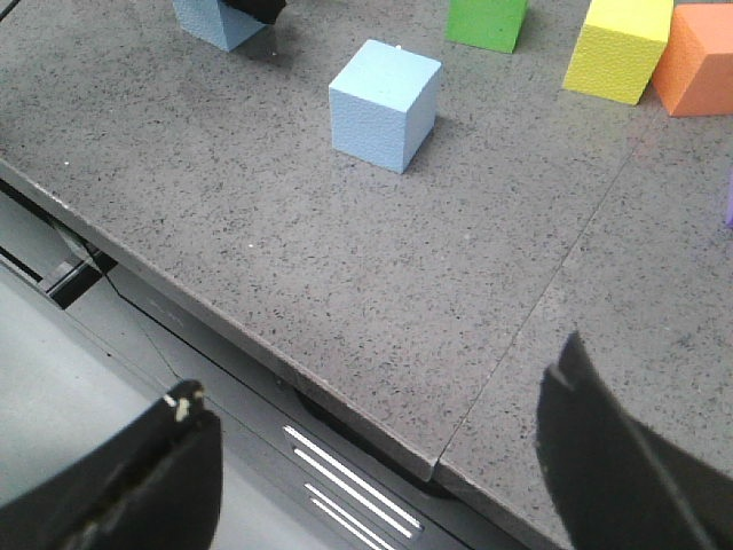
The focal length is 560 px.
How much left-right adjustment before the fingers are lined up with the resting block at pixel column 383, row 96? -> 0.8 cm to the right, more or less.
Robot, how far forward along the tool axis is the resting block at pixel column 383, row 96 from your fingertips? -> It's 29.4 cm.
